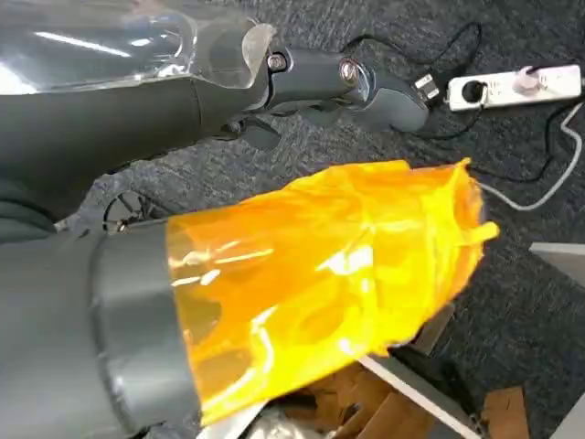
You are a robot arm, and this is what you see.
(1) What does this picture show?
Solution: Dark grey robot arm parts, one of them wrapped in shiny orange-yellow material, are above a dark carpet with cables, a white power strip and some brown cardboard.
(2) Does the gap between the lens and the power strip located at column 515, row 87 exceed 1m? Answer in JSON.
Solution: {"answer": false}
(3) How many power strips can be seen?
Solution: One
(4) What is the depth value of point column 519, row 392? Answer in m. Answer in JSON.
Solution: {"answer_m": 0.658}
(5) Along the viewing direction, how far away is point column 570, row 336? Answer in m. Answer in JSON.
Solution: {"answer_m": 0.646}
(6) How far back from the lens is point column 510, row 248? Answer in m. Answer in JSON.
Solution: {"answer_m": 0.636}
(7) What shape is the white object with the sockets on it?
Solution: A long rectangular bar
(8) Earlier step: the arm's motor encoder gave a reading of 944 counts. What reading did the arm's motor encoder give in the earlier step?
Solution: The motor encoder gave a reading of 944 counts.
